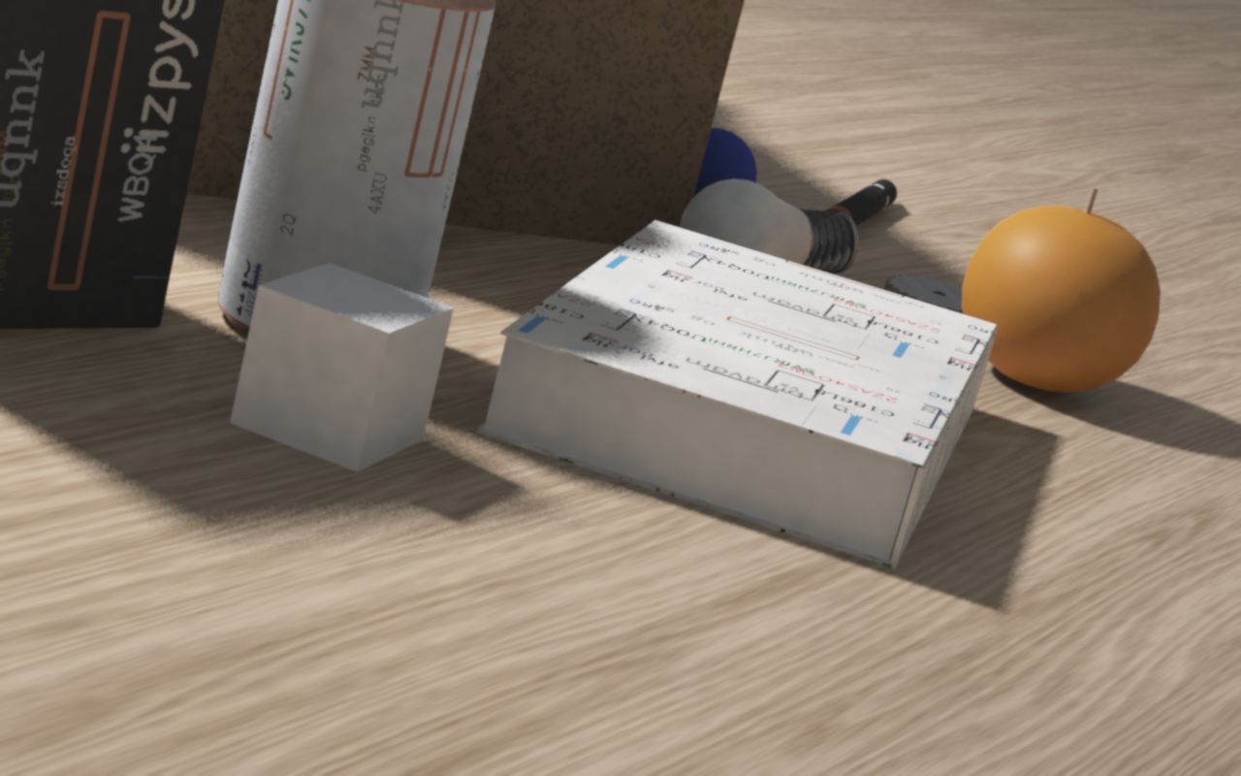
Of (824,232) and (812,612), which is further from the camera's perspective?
(824,232)

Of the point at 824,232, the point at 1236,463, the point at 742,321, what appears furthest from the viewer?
the point at 824,232

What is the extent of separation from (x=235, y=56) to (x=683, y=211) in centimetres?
20.4

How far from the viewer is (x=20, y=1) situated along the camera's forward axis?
70.4 cm

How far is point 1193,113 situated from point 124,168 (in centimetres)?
118.4

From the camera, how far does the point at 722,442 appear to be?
0.741 metres

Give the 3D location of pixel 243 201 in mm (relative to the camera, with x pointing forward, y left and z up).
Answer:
(786, 119, 59)

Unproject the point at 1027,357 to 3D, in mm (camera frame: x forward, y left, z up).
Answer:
(939, -153, 11)

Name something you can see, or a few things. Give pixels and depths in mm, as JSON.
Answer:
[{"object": "book", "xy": [746, 387], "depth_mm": 756}, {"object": "bulb", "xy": [773, 226], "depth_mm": 969}]

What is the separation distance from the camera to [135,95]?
740 millimetres

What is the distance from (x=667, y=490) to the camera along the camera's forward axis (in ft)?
2.454

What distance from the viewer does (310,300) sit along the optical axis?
2.299 feet

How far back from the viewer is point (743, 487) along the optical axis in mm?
743

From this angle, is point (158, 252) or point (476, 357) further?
point (476, 357)

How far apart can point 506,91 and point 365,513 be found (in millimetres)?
333

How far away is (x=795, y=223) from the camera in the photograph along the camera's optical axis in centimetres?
98.4

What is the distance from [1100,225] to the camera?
94.4cm

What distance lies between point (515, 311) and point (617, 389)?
0.499ft
